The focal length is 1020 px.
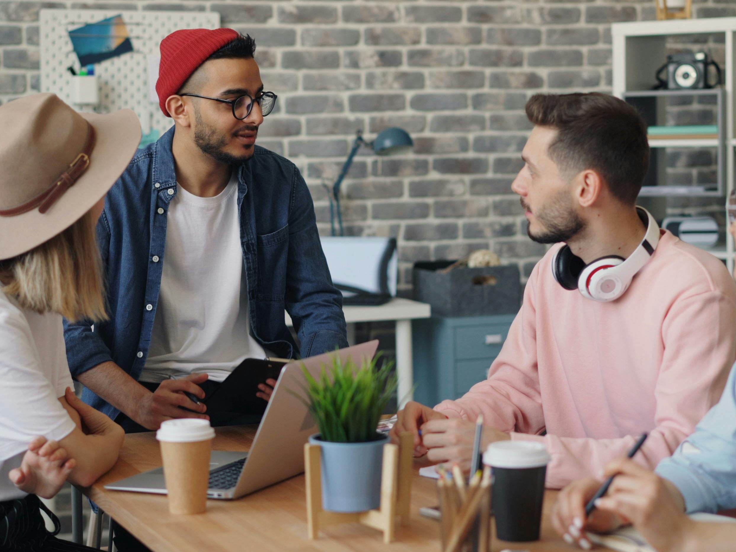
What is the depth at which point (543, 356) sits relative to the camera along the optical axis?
75.7 inches

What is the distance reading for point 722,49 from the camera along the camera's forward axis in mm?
4603

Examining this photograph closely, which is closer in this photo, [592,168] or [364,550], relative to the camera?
[364,550]

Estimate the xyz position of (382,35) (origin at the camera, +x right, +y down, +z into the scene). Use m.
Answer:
(0.06, -1.02, 4.33)

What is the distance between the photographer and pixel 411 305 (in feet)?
13.0

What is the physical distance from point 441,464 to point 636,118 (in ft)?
2.59

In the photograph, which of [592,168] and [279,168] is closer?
[592,168]

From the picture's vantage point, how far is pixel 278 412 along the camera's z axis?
1.43 metres

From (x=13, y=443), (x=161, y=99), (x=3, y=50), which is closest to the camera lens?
(x=13, y=443)

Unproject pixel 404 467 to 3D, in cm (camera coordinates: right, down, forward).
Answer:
(5, 25, 131)

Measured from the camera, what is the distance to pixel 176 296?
2.26 m

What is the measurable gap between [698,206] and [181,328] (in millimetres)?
3165

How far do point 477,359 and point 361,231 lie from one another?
0.80 meters

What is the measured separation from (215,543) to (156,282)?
101cm

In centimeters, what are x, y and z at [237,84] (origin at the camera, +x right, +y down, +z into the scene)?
(-29, -42, 224)

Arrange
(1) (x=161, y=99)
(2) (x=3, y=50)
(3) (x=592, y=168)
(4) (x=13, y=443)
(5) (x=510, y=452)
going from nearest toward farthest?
(5) (x=510, y=452) < (4) (x=13, y=443) < (3) (x=592, y=168) < (1) (x=161, y=99) < (2) (x=3, y=50)

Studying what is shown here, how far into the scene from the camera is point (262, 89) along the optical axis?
2718mm

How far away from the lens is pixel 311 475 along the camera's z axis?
129 centimetres

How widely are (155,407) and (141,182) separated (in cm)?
51

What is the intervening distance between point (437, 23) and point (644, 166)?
2.67 metres

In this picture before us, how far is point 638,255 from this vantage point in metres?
1.74

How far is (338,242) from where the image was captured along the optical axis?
13.3 ft

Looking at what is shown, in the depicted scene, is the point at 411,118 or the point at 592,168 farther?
the point at 411,118
